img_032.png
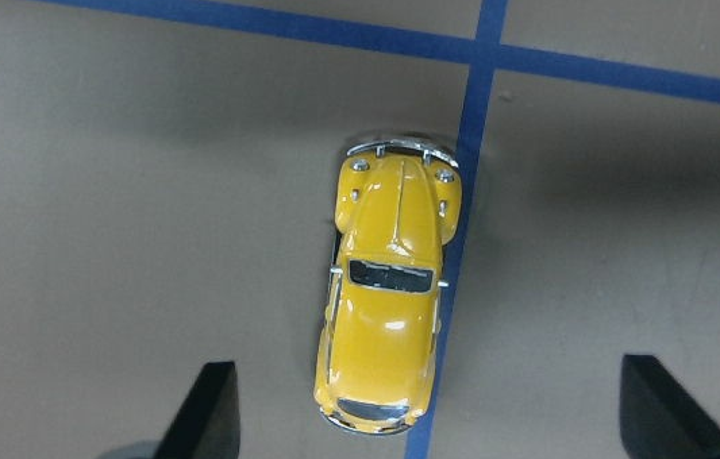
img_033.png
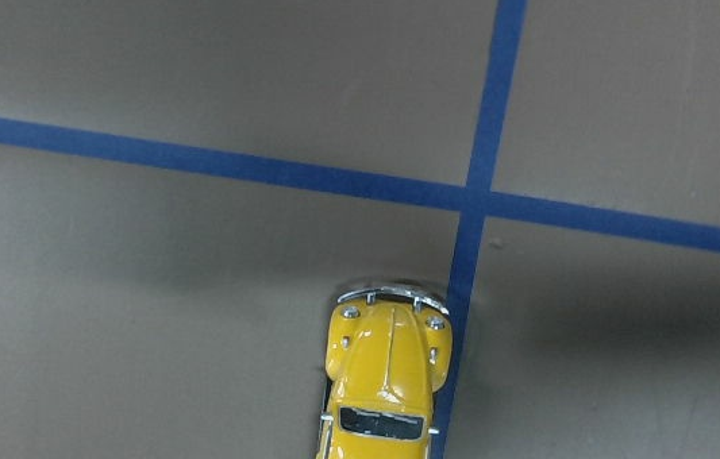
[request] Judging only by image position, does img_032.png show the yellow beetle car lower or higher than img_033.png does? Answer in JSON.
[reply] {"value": "higher"}
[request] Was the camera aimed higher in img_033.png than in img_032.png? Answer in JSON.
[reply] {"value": "yes"}
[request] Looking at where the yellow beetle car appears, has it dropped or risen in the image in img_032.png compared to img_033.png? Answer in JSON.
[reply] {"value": "risen"}
